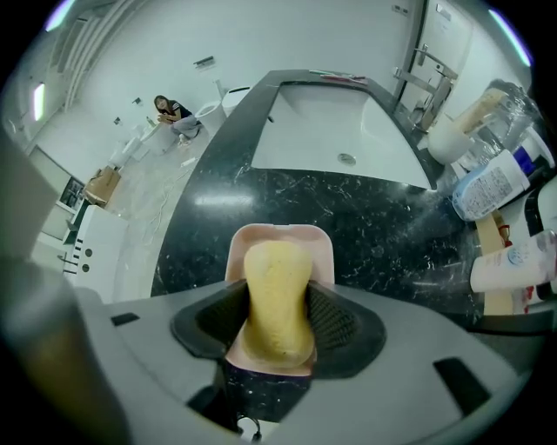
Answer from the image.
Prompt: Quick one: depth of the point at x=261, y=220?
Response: Looks like 0.135m.

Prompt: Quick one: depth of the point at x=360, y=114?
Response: Looks like 0.348m.

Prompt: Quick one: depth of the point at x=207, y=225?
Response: Looks like 0.140m.

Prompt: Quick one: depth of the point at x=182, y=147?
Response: Looks like 1.776m.

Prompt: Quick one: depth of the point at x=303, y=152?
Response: Looks like 0.341m.

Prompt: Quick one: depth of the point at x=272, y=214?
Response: Looks like 0.136m.

